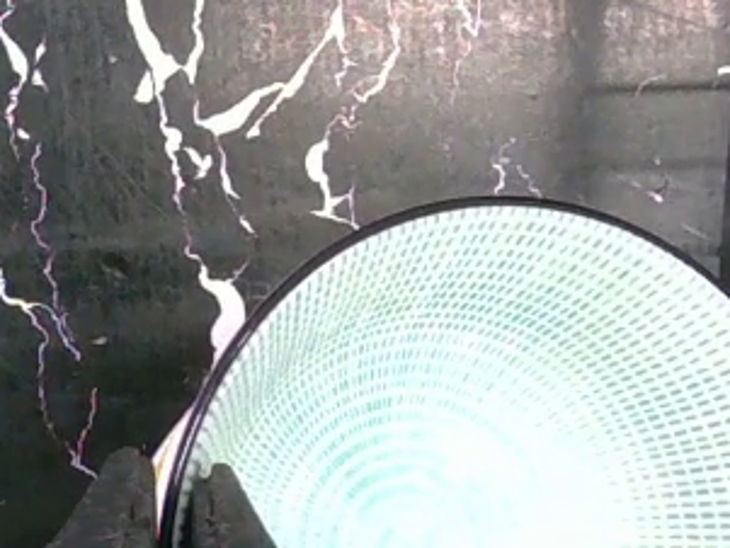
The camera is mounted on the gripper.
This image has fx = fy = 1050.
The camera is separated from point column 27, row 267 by 253 millimeters.
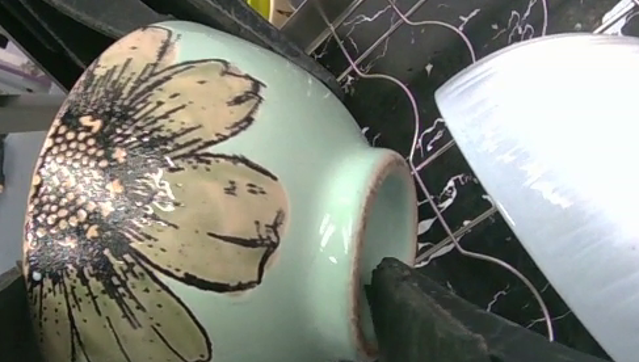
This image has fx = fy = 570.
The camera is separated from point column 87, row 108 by 125 millimeters.
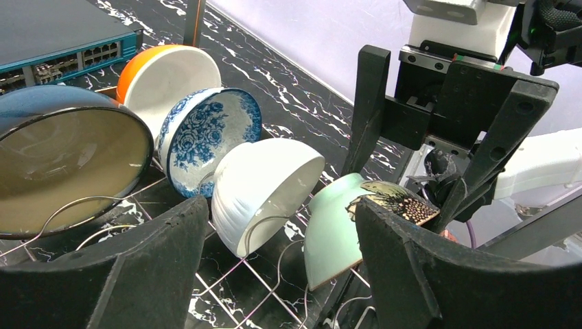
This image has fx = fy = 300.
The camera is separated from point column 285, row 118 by 528 millimeters.
